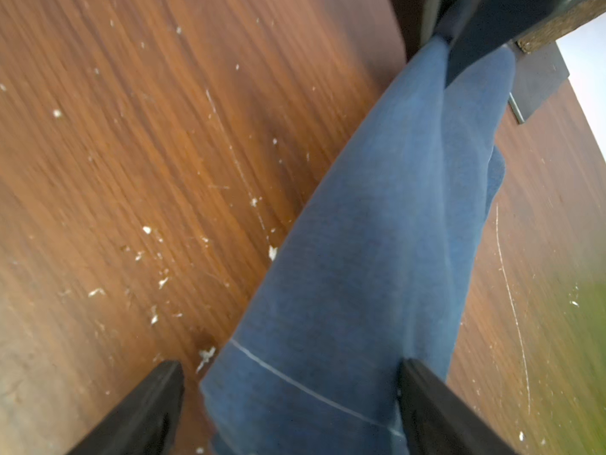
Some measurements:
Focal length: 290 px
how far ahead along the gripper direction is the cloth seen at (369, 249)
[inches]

0.8 in.

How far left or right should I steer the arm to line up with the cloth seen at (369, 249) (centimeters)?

Right 3.4 cm.

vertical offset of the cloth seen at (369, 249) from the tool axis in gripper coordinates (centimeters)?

Up 3.3 cm.

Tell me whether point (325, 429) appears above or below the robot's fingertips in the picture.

Below.

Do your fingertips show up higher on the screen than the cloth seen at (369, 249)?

No.

